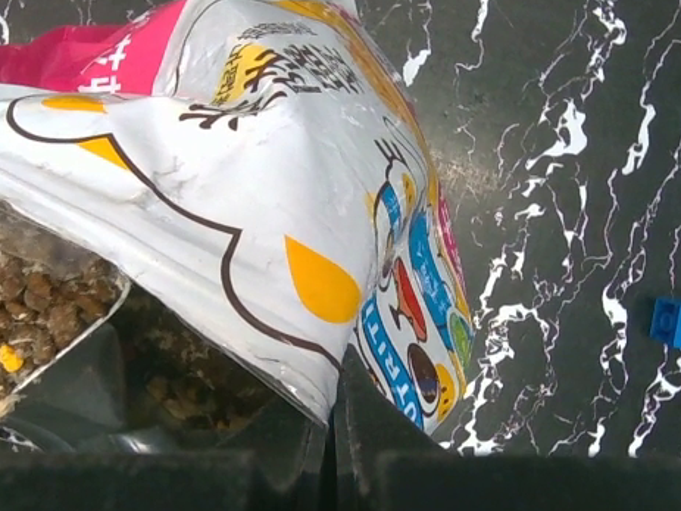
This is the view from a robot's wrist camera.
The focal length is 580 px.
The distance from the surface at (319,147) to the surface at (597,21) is 366 millimetres.
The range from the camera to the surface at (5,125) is 127 millimetres.
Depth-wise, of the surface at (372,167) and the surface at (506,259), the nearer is the surface at (372,167).
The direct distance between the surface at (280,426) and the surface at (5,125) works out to 93 millimetres.
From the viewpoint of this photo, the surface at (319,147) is 141 millimetres away.
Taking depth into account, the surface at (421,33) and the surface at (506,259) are 176 millimetres apart.
